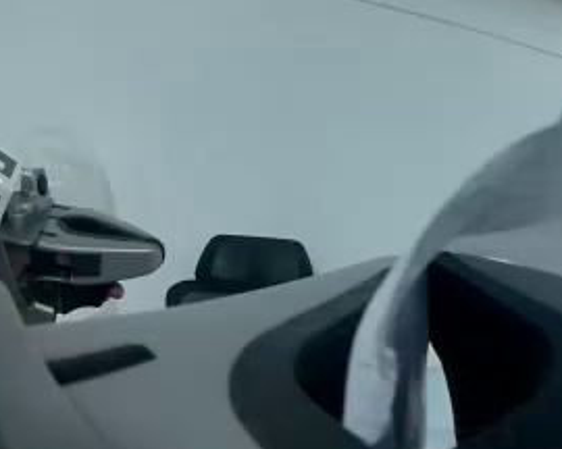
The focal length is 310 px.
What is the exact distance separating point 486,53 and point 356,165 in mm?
891

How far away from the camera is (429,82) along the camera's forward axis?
1.16 m

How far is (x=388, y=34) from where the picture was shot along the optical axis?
3.782 feet

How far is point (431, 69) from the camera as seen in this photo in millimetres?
1160

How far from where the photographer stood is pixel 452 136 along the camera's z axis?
1182mm

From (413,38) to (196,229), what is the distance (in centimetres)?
118.6

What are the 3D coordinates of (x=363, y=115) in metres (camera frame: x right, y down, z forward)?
(0.305, -0.423, 1.187)

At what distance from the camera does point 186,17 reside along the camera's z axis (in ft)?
3.88

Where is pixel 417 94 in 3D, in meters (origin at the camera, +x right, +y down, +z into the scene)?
(0.549, -0.535, 1.173)

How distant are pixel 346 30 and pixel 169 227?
3.397 ft

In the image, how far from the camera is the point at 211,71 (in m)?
1.20

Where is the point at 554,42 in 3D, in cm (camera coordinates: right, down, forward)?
(150.7, -97.6, 110.9)

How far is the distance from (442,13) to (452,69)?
314mm

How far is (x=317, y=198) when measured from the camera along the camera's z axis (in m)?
1.22

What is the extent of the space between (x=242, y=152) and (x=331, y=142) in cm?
33.5

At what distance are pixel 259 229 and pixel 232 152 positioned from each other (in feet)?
0.96

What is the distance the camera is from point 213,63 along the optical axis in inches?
47.01

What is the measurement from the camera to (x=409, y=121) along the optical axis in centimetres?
118.2
